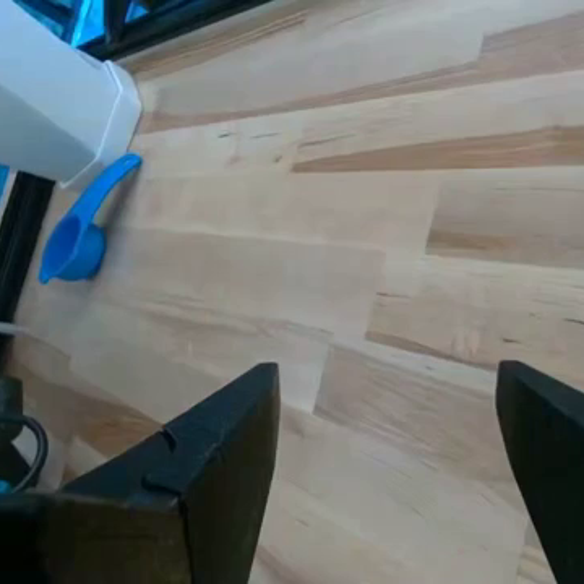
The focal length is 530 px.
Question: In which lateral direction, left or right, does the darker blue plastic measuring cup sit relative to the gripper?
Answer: Left.

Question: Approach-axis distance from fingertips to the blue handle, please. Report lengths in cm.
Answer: Approximately 36.7 cm.

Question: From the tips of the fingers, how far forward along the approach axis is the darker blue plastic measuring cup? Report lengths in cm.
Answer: Approximately 34.5 cm.

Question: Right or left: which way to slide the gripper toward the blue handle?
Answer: Left.

